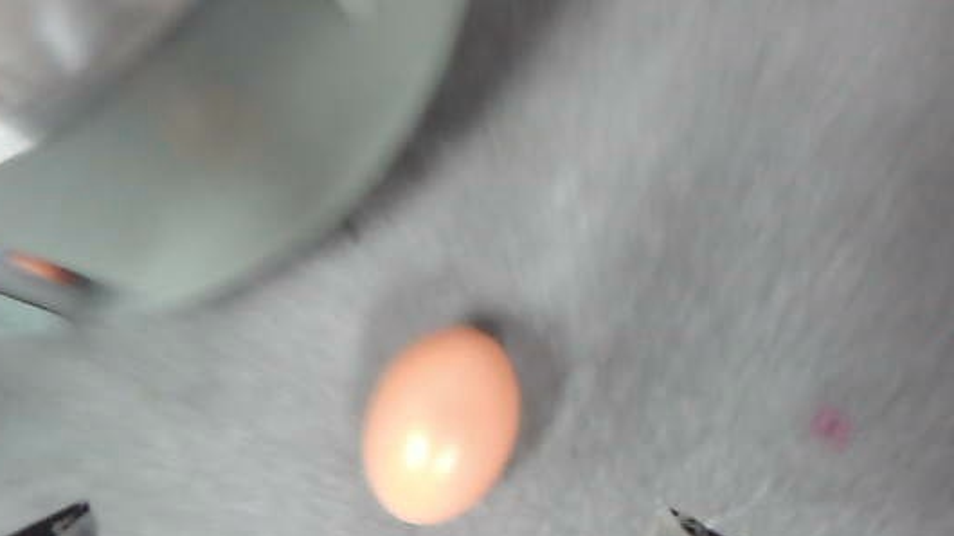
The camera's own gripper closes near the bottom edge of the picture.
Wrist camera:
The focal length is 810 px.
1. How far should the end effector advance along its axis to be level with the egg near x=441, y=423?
0.091 m
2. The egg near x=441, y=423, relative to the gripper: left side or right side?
right
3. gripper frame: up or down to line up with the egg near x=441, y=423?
down
